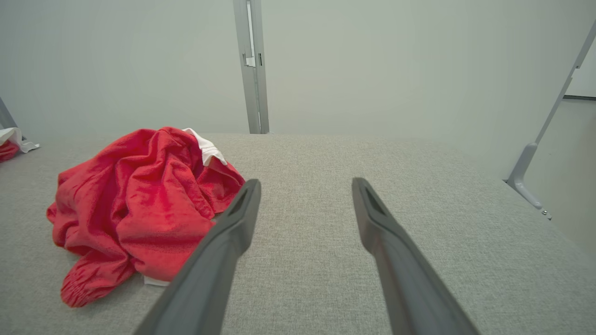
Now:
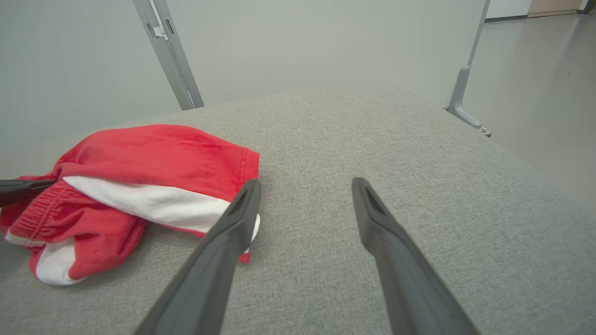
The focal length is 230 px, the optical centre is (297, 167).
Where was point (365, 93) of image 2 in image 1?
[432, 155]
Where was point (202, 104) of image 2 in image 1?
[267, 129]
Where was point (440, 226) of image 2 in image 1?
[504, 309]
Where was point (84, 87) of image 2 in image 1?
[176, 93]
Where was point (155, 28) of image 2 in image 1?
[248, 58]
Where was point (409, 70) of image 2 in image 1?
[471, 136]
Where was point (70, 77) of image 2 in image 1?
[167, 82]
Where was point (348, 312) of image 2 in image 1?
out of view
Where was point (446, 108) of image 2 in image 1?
[505, 180]
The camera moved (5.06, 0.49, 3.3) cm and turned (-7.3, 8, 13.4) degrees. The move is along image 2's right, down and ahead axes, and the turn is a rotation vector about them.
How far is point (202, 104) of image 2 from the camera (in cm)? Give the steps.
Match in image 1: (267, 129)
Lens distortion: small
Corrected for the turn = (267, 129) rotated by (7.3, -8, -13.4) degrees = (220, 109)
Disparity in x = 220 - 202 = 18 px
Pixels from centre = 220 - 297 = -77 px
Depth = (focal length * move right - pixels from centre * move ahead) / disparity = (230 * 5.06 - (-77) * 3.3) / 18 = (1163.8 - (-254.1)) / 18 = 1417.9 / 18 = 78.8 cm
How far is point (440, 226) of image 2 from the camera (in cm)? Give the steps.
Match in image 1: (504, 309)
Lens distortion: too large to triangulate
Depth by eye ~ 19.8 cm
